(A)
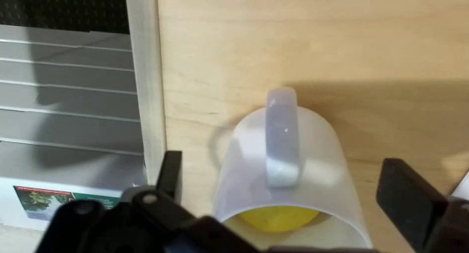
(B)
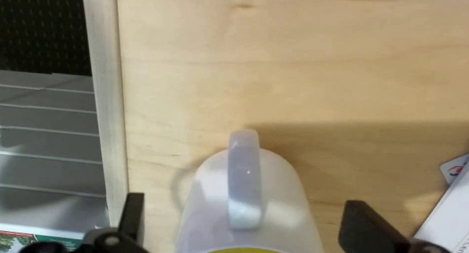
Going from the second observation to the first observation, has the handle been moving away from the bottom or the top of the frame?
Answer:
the bottom
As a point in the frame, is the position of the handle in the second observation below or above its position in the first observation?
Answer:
below
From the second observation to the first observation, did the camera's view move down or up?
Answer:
down
